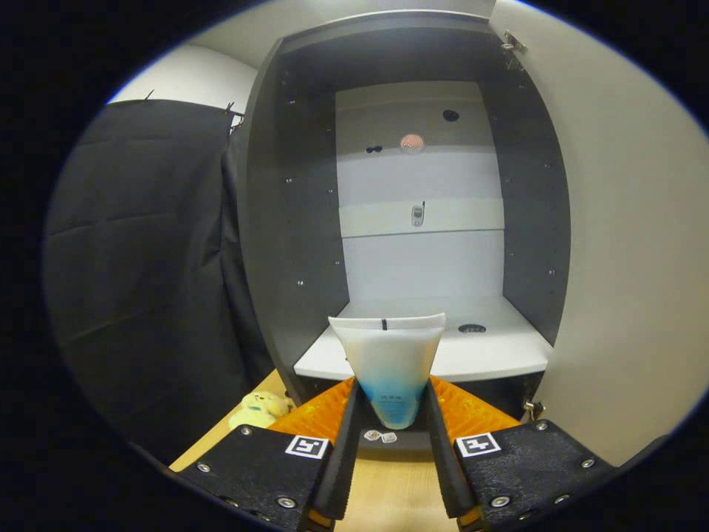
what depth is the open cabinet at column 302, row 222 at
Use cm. Roughly 35.0 cm.
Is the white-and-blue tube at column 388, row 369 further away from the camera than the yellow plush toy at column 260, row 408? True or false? False
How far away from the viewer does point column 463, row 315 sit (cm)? Estimated at 37.9 cm.
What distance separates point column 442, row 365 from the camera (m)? 0.250 m.
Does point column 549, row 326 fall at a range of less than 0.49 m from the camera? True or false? True
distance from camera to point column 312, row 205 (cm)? Approximately 38.3 cm.
